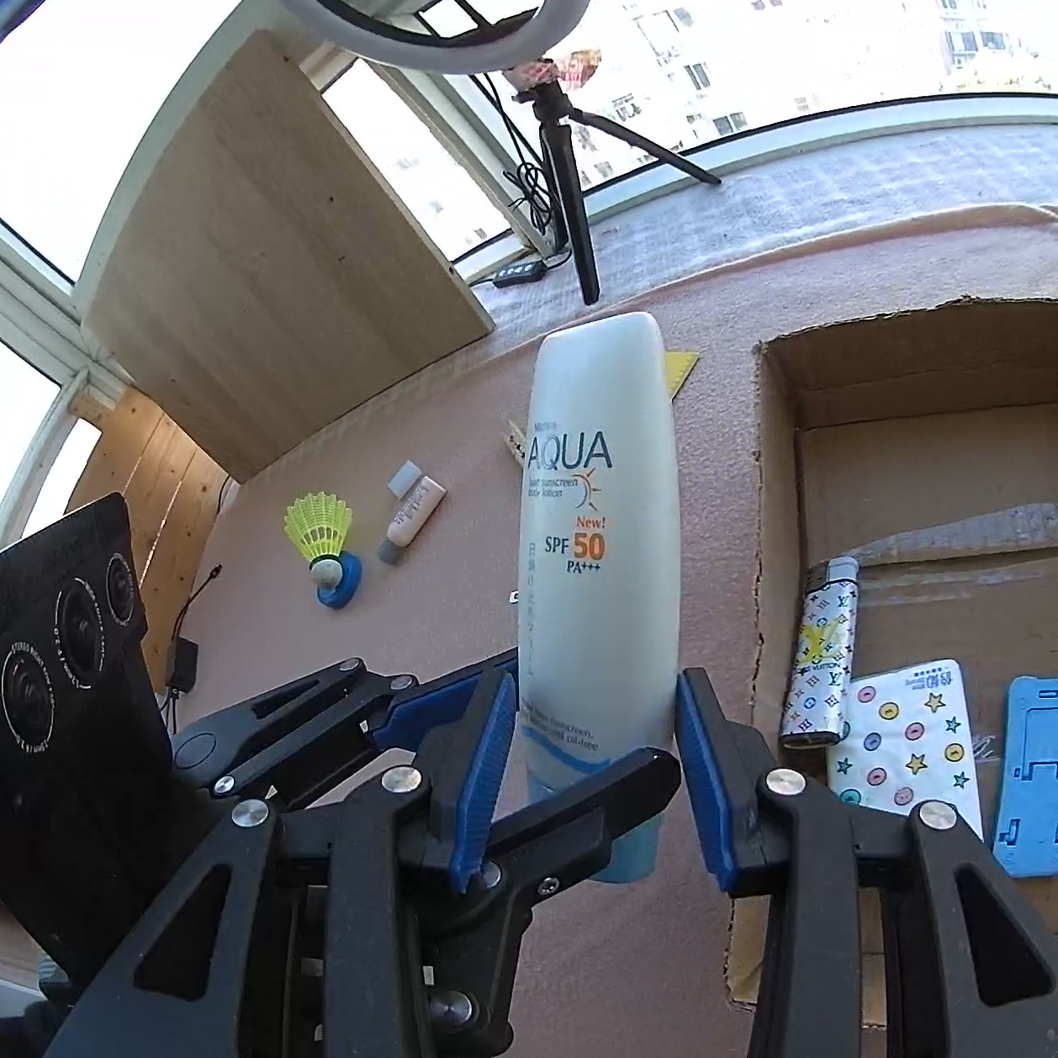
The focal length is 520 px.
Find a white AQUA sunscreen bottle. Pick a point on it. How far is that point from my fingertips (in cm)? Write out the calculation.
Where the fingertips would meet: at (595, 692), depth ≈ 12.9 cm
White AQUA sunscreen bottle: at (598, 510), depth ≈ 10.4 cm
Forward = object depth - fingertip depth = 10.4 - 12.9 = -2.5 cm
Right of the fingertips ≈ 0.0 cm
Down from the fingertips ≈ -4.4 cm
Total distance = sqrt(forward^2 + right^2 + down^2) = sqrt((-2.5)^2 + 0.0^2 + (-4.4)^2) = 5.1 cm
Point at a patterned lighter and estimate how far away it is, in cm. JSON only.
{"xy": [821, 663], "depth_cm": 17.1}
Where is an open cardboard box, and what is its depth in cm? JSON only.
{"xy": [926, 376], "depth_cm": 19.6}
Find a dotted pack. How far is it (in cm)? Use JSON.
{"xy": [909, 739], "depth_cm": 14.2}
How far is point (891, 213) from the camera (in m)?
0.29
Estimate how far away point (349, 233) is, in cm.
38.1
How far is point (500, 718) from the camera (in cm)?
10.3
